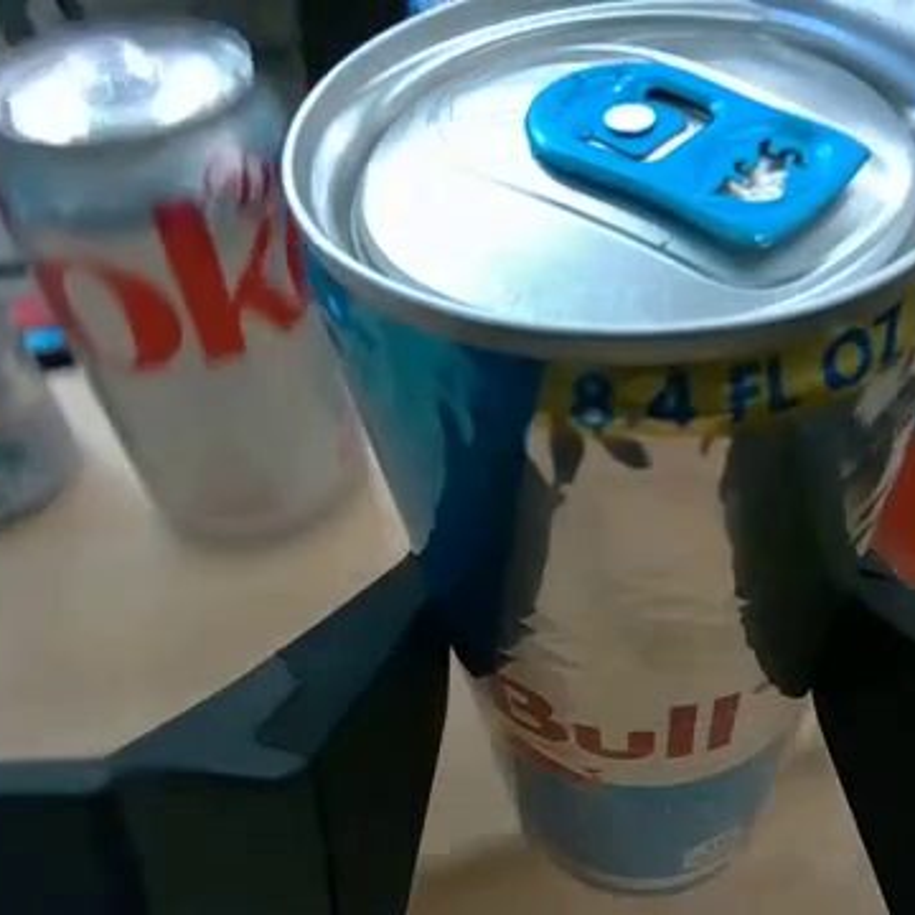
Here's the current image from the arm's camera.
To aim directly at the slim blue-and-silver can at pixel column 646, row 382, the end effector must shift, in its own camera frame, up.
